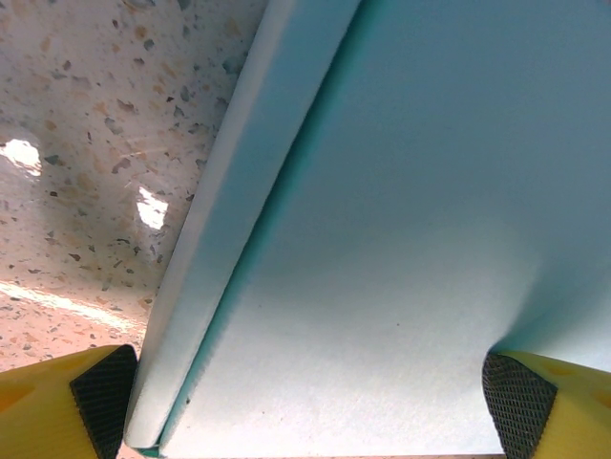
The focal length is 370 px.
> Distance of the spot at pixel (548, 122) from the lens (m)? Leave out the unit.
0.054
> Distance of the spot at pixel (156, 267) from the lens (m)? Leave out the unit.
0.102
> Distance of the spot at pixel (601, 344) from the lens (m)? Leave out the unit.
0.093
> Distance of the spot at pixel (69, 48) from the lens (m)? Leave out the unit.
0.071
> Distance of the spot at pixel (365, 39) from the lens (m)? Leave out the unit.
0.048
> Distance of the spot at pixel (195, 395) from the lens (m)? Leave out the unit.
0.077
> How far back from the lens is the spot at pixel (72, 79) (m)? Leave out the unit.
0.074
